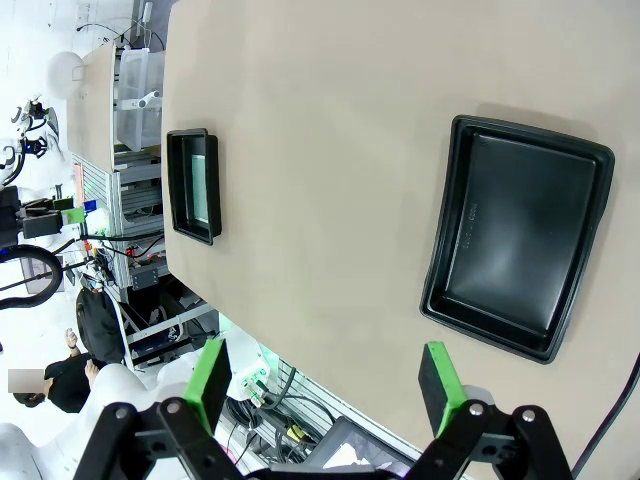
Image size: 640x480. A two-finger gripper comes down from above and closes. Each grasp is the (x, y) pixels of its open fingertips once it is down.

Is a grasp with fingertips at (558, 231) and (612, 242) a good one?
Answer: Yes

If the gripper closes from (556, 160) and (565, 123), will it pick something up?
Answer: Yes

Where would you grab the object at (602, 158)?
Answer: [[562, 253], [596, 265]]

